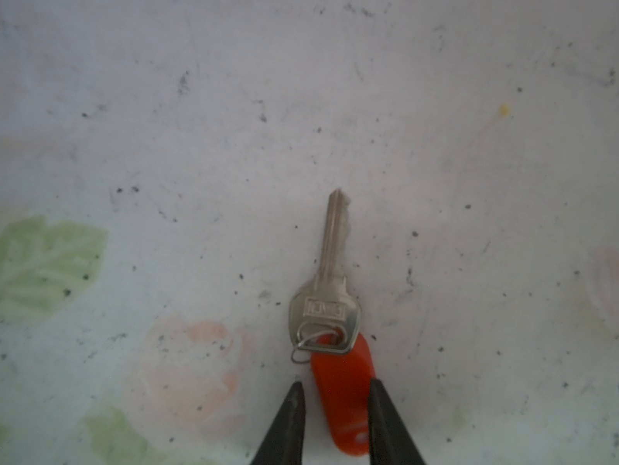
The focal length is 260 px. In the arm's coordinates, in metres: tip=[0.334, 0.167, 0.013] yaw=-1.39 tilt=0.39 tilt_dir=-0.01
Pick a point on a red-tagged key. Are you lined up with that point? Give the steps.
Red-tagged key: at (342, 373)
Where the gripper would land: (333, 395)
Gap right in the image ≈ 0.003 m
Gap up in the image ≈ 0.008 m
Image right, in the arm's axes = (cos(yaw), sin(yaw)) = (cos(-1.39), sin(-1.39)) = (0.180, -0.984)
Image up, in the arm's axes = (-sin(yaw), cos(yaw)) = (0.984, 0.180)
Move = gap right * image right + gap up * image up = 0.003 * (0.180, -0.984) + 0.008 * (0.984, 0.180) = (0.008, -0.002) m
New position = tip + move = (0.334, 0.167) + (0.008, -0.002) = (0.342, 0.165) m
Length of the move = sqrt(0.008^2 + (-0.002)^2) = 0.008 m
Lined up (within 0.02 m)? 0.008 < 0.02, so yes
